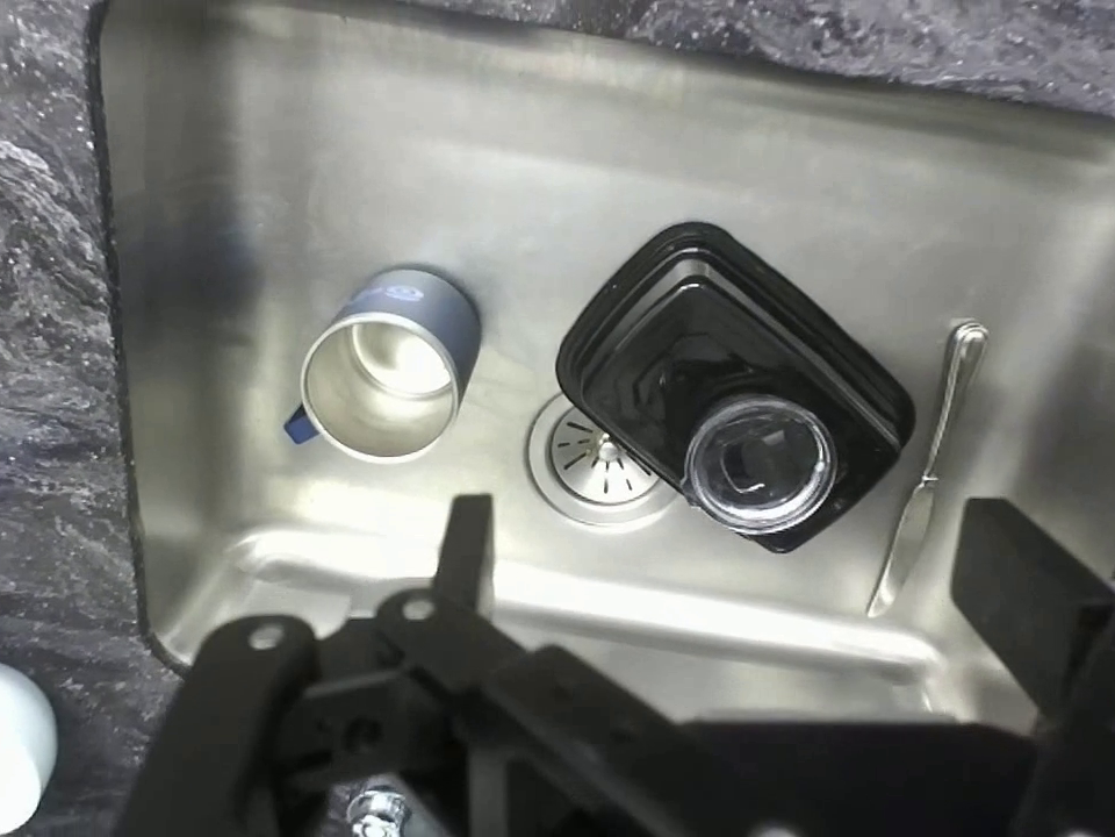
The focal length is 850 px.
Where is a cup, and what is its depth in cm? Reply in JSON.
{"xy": [394, 352], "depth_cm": 56.6}
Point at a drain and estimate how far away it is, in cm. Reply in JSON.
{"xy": [590, 478], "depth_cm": 59.8}
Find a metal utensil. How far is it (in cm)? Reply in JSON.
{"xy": [968, 338], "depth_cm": 52.1}
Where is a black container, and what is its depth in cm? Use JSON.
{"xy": [698, 333], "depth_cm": 50.0}
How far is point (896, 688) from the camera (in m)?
0.60
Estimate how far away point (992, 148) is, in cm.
47.5
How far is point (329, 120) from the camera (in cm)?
49.2
